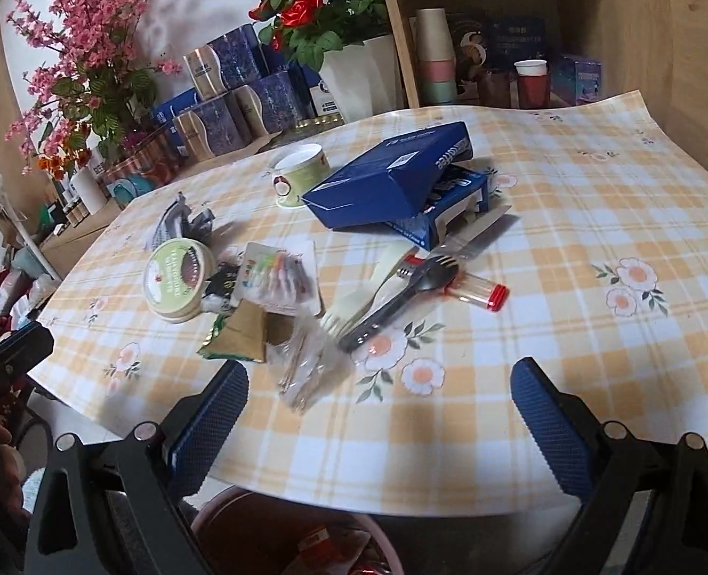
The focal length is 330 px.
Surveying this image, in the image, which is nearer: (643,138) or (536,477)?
(536,477)

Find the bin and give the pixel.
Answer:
(300, 564)

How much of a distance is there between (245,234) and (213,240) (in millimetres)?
54

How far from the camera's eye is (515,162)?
0.337 metres

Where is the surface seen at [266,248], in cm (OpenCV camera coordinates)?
(-8.7, -3.8, 31.7)

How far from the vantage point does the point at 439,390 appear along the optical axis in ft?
0.601

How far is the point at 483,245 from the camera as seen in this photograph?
257mm

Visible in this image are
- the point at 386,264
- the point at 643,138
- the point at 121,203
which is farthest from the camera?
the point at 121,203

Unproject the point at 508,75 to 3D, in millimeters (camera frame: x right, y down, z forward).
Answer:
(291, -407, 485)

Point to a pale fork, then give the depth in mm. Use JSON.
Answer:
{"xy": [367, 292], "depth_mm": 255}

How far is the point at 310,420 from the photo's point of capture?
192 mm

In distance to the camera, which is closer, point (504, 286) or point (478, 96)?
point (504, 286)

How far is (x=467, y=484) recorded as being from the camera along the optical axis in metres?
0.140

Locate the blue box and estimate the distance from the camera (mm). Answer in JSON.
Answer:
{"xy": [396, 180], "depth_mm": 229}

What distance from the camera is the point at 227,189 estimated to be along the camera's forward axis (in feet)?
1.688

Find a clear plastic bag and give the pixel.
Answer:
[308,362]

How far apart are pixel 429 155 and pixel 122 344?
0.368 m

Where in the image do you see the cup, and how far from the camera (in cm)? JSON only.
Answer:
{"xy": [300, 175], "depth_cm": 36.3}

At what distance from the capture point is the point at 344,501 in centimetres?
15.0

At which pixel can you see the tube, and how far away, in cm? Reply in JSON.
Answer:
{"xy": [479, 292], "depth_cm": 21.9}

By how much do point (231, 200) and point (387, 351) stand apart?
14.93 inches

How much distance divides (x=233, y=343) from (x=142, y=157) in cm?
82.3

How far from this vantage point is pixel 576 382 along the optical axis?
155 mm
